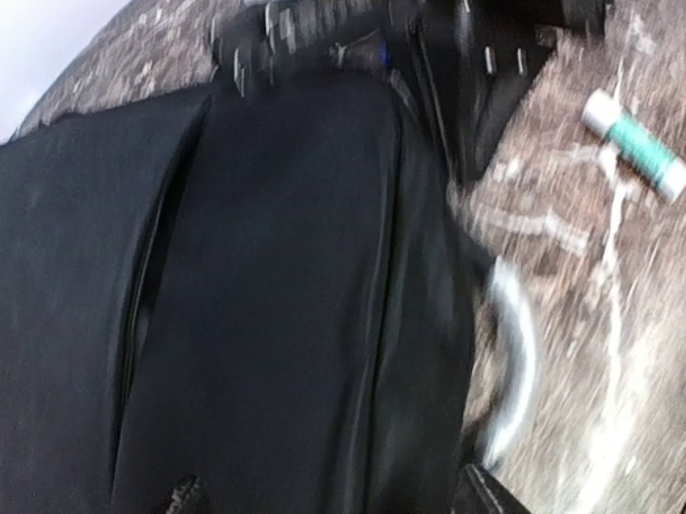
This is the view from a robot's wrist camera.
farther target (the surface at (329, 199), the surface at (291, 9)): the surface at (329, 199)
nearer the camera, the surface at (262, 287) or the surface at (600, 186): the surface at (262, 287)
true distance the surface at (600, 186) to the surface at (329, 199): 7.0 inches
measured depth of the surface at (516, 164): 10.4 inches
